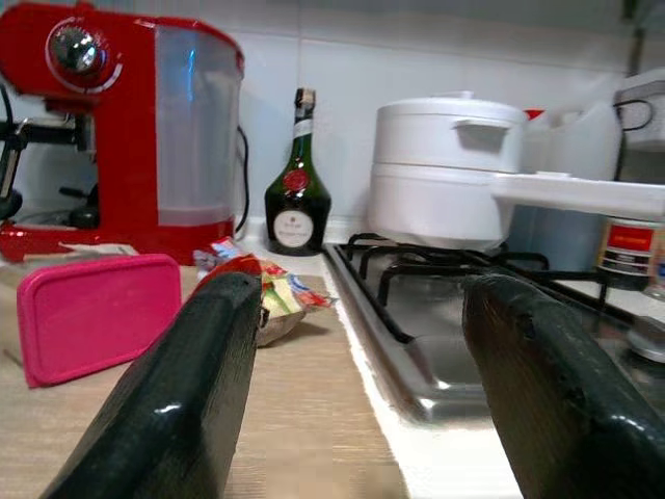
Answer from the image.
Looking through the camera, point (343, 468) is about 7.0 inches away.
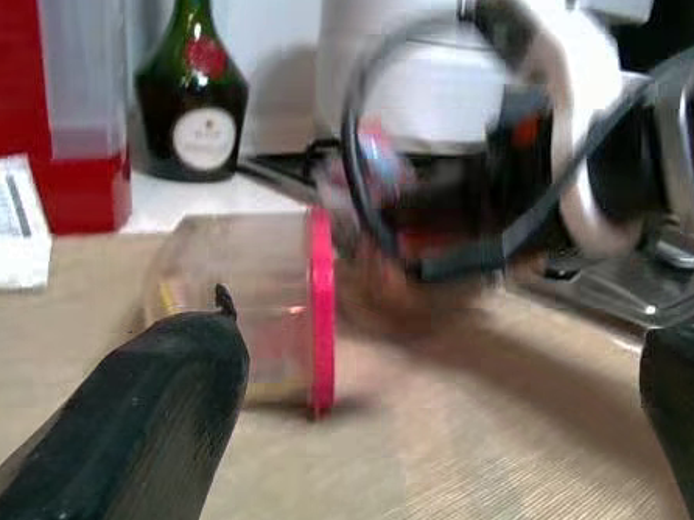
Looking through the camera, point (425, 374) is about 10.7 inches away.
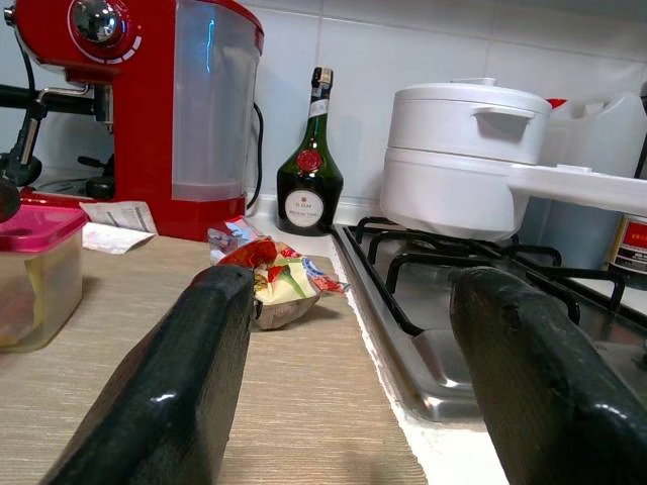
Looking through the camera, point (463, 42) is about 26.9 inches away.
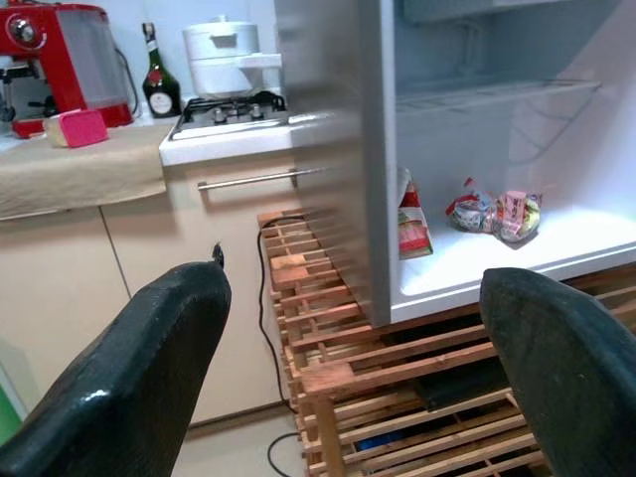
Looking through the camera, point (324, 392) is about 15.5 inches away.
